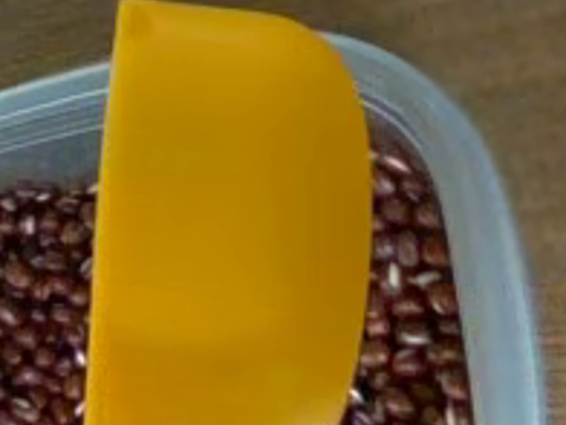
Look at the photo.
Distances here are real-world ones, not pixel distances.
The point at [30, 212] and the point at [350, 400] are 9 cm apart.
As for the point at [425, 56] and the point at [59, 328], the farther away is the point at [425, 56].
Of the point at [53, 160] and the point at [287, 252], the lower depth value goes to the point at [287, 252].
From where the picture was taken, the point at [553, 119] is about 24 cm away.
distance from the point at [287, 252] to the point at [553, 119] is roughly 16 cm
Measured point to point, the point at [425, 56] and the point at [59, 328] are 12 cm apart.
